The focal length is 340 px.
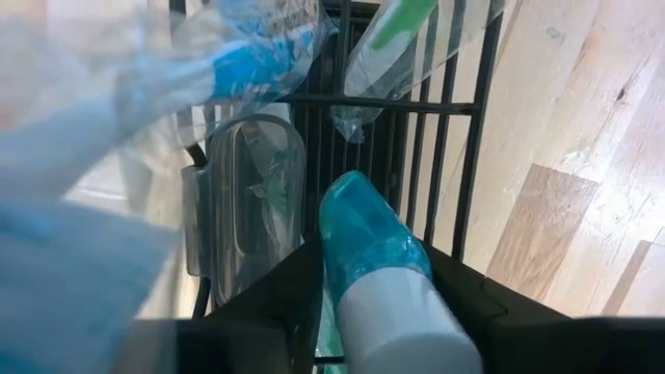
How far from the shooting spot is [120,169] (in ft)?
0.56

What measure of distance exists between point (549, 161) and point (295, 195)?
5.71 inches

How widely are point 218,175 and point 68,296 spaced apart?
0.10 metres

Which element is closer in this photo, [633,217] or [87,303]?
[87,303]

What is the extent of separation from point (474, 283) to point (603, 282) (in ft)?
0.68

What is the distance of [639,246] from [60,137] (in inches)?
13.10

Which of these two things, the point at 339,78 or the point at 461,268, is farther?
the point at 339,78

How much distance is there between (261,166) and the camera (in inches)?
6.45

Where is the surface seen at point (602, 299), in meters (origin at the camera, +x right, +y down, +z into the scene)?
(0.176, 0.072, 0.218)

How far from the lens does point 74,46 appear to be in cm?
15.5

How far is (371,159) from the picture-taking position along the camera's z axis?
0.587ft

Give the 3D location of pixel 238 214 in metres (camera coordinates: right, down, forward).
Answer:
(-0.048, 0.012, 0.169)

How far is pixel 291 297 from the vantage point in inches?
2.57

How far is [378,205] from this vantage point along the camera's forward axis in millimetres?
96

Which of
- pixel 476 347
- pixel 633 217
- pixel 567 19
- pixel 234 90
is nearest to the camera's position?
pixel 476 347

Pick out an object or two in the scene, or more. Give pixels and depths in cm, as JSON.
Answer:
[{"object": "white cap", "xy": [379, 271], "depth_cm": 7.2}]

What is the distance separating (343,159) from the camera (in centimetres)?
17.7

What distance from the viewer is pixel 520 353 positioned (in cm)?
5.0
